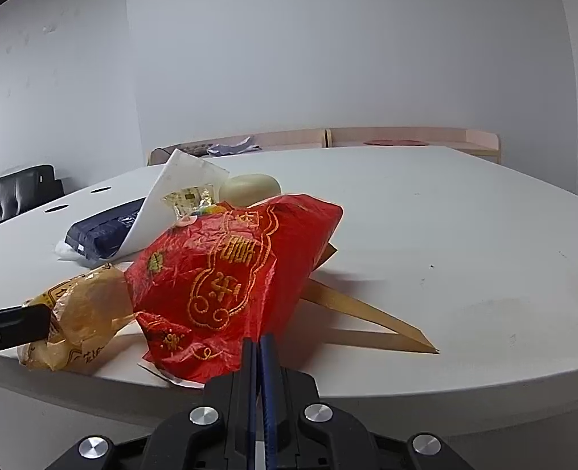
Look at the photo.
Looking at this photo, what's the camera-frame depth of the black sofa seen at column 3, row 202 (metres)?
The depth is 2.068m.
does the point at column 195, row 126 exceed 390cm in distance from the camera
no
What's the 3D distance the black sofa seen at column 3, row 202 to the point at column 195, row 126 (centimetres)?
That's roughly 174.8cm.
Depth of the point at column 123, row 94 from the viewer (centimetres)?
About 204.1cm.
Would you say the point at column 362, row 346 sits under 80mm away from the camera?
no
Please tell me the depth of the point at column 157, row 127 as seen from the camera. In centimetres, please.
That's 182.4cm.
